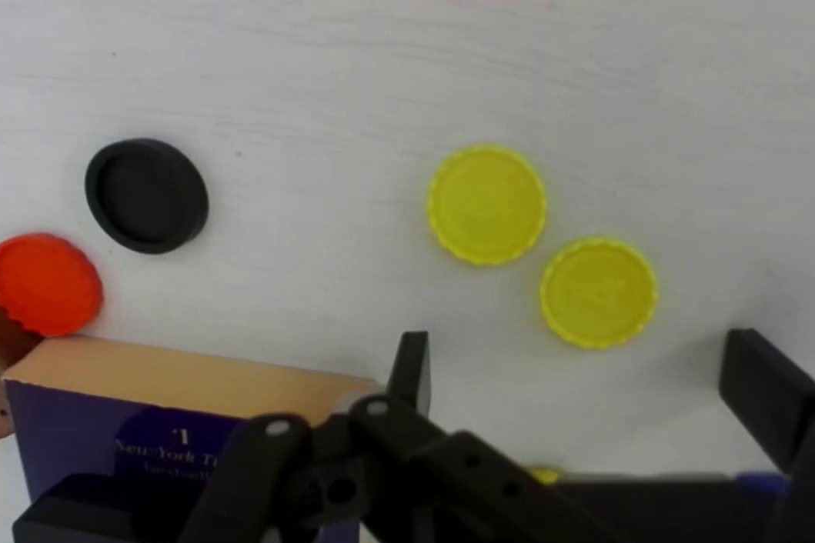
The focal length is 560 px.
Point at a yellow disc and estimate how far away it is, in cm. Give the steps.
Position in the image: (599, 292)
Opposite edges: (539, 292), (657, 292)
Span in pixels = 657 - 539 = 118 px
Real span: about 3.1 cm
Distance from the camera = focal length * real span / span in pixels = 560 * 3.1 / 118 = 14.7 cm
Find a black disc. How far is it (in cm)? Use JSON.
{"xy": [146, 195], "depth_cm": 15.7}
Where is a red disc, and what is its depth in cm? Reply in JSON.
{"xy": [45, 283], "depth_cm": 17.0}
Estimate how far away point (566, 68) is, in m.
0.137
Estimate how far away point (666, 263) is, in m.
0.152
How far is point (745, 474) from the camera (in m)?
0.173
